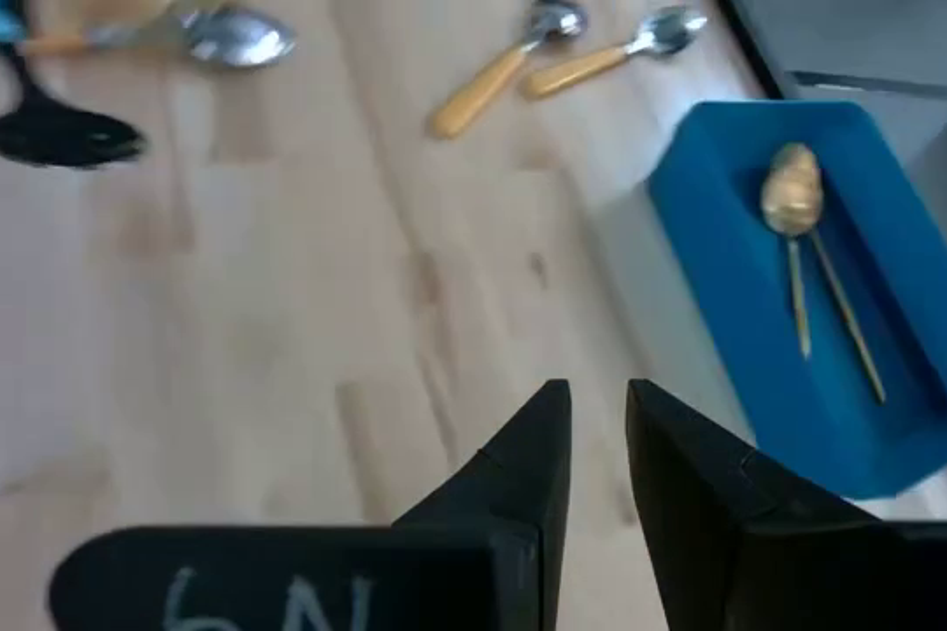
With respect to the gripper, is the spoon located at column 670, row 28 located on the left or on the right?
The answer is right.
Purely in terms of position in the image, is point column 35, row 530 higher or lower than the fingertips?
Point column 35, row 530 is lower in the image.
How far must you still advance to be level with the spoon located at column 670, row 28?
0.413 m.
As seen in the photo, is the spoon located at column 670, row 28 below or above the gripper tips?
The spoon located at column 670, row 28 appears above the gripper tips in the photo.
